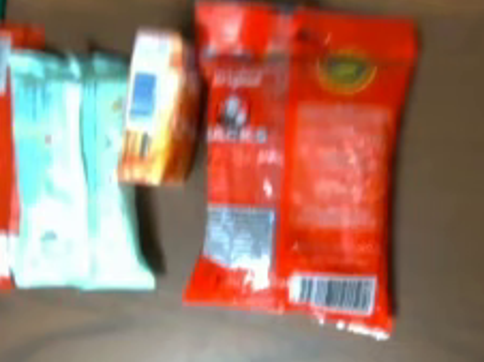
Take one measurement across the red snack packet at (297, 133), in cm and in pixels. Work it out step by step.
Real span ≈ 15.7 cm
Edges: (282, 311), (308, 8)
Span in the image = sqrt((308 - 282)^2 + (311 - 8)^2) = 304 px
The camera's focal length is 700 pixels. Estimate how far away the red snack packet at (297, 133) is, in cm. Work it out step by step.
Distance = focal length * real span / span in the image = 700 * 15.7 / 304 = 36.2 cm
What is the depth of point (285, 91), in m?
0.34
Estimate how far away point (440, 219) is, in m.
0.37
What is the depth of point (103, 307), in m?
0.41
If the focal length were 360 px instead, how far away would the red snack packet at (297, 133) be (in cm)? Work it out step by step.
Distance = focal length * real span / span in the image = 360 * 15.7 / 304 = 18.6 cm
